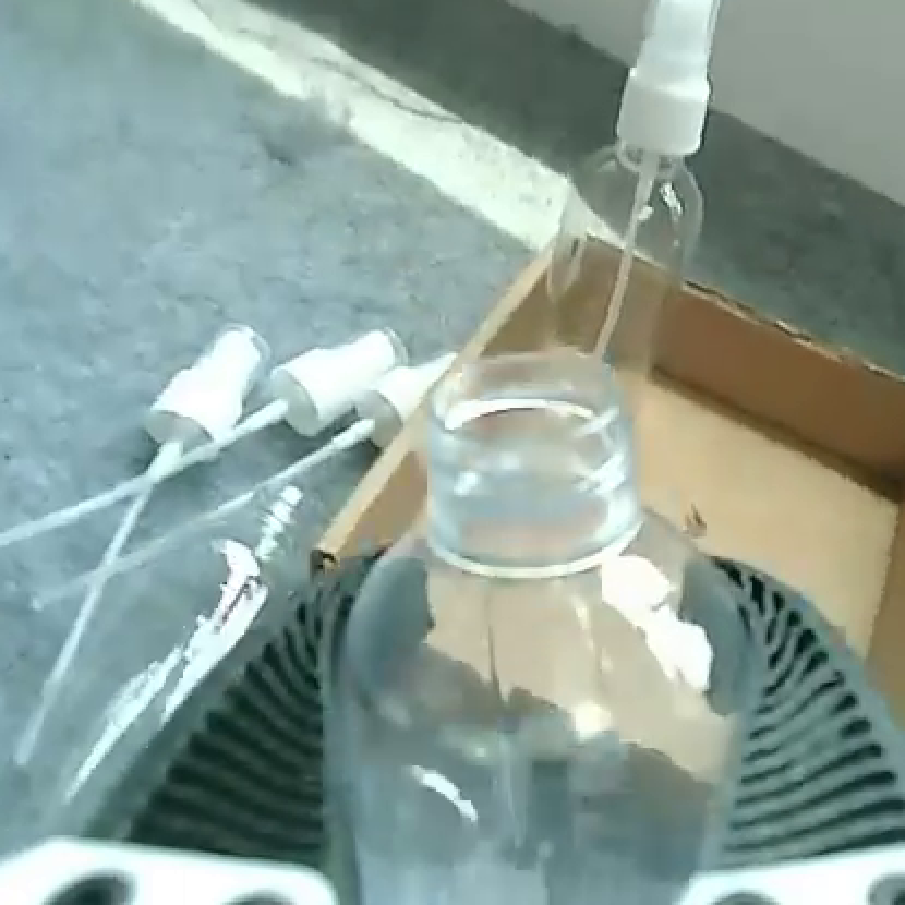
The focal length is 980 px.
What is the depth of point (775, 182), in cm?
46.1
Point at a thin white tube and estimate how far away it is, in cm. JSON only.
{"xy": [273, 413], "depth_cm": 29.8}
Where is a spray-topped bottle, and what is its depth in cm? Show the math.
Pixel: (633, 216)
Edges: (584, 161), (701, 194)
Size in pixels = sqrt((701 - 584)**2 + (194 - 161)**2) = 122 px
Actual size ~ 3.5 cm
Depth = focal length * actual size / size in pixels = 980 * 3.5 / 122 = 28.1 cm
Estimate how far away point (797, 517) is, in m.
0.328
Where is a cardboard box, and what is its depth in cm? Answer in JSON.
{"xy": [812, 467], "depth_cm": 34.4}
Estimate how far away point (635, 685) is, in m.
0.097
